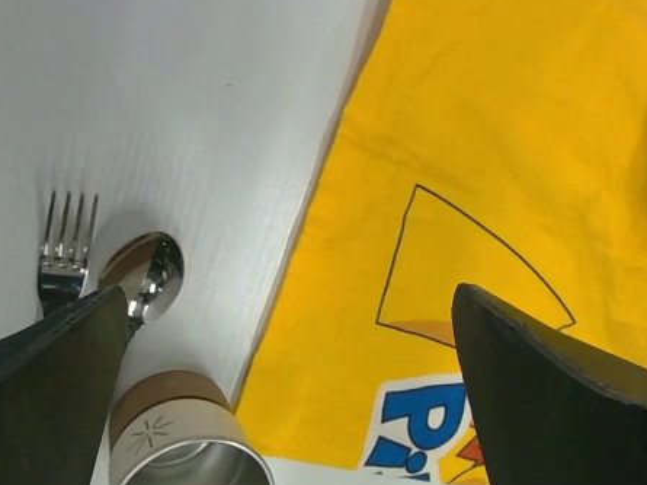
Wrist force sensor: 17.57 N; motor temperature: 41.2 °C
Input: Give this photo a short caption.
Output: Tabletop with cutlery and yellow cloth
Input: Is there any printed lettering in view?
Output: Yes, there are blue letters printed on the yellow material.
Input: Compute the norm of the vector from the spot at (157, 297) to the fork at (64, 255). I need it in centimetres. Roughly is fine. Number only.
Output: 5
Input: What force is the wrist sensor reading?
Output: The wrist force sensor reads 17.57 N.
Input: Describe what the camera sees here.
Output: A fork, a spoon and a metal cup sit on the left side of a white surface, next to a bright yellow cloth. The cloth has a dark outlined wedge shape and part of a blue and white printed logo on it. Two dark gripper fingers reach in from the lower left and lower right.
